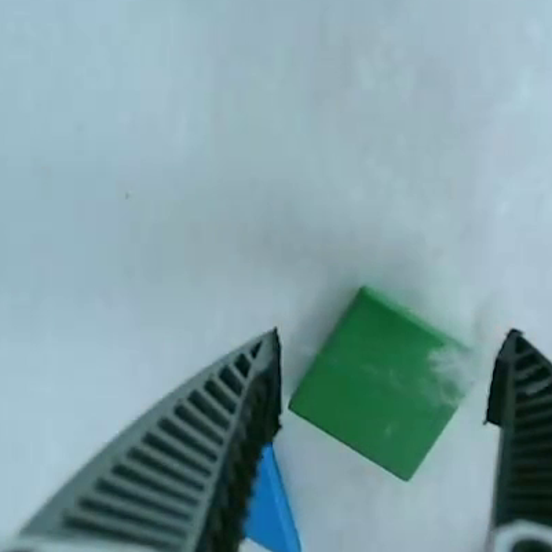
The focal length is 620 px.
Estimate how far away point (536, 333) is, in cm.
15.8
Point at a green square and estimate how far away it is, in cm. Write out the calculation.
Position in the image: (373, 391)
Endpoints: (325, 345), (448, 421)
Size in the image = √((448 − 325)² + (421 − 345)²) = 145 px
Real size ≈ 3.5 cm
Depth = focal length × real size ÷ size in the image = 620 × 3.5 ÷ 145 = 15.0 cm
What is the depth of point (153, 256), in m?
0.16
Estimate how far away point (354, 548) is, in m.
0.16
